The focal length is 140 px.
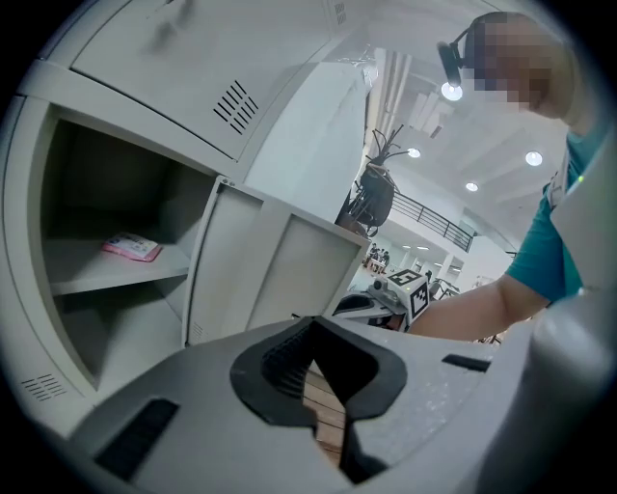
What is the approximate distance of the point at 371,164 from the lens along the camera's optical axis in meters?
0.910

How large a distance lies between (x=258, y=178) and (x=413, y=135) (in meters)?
5.767

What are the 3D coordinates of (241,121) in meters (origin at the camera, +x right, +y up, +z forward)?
(-0.109, 0.199, 0.176)

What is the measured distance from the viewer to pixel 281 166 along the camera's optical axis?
0.794 feet

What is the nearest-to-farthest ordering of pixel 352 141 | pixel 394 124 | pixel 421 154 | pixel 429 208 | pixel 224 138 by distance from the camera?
pixel 224 138 → pixel 352 141 → pixel 394 124 → pixel 421 154 → pixel 429 208

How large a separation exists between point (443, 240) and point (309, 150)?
277.12 inches

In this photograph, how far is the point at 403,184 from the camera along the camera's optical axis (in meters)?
5.032

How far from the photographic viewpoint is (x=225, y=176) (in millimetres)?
208

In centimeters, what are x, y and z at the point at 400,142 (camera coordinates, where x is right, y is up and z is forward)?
(314.8, 360.8, 394.9)

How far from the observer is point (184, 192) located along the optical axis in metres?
0.279

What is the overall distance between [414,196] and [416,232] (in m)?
1.447

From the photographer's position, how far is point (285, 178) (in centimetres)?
24.2

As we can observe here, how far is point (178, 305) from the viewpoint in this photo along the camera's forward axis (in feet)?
1.020

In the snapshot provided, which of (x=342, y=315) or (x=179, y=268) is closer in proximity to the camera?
(x=342, y=315)

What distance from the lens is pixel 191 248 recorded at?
0.969 feet

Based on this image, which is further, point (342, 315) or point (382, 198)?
point (382, 198)

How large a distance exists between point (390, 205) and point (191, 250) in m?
1.238
